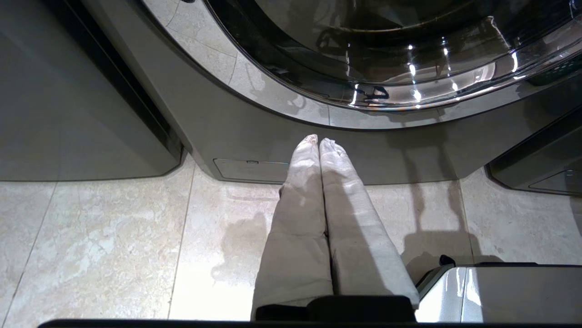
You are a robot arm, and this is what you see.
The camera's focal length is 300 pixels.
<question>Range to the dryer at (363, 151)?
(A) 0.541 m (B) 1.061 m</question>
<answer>(A)</answer>
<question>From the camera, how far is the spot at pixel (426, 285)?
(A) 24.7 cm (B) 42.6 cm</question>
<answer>(B)</answer>
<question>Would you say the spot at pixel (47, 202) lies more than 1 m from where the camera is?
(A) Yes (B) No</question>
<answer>(B)</answer>
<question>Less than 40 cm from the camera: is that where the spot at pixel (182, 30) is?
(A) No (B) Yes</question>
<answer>(B)</answer>
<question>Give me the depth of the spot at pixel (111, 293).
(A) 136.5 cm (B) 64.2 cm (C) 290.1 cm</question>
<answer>(B)</answer>
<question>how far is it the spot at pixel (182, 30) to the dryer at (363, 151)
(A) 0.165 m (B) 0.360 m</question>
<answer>(B)</answer>
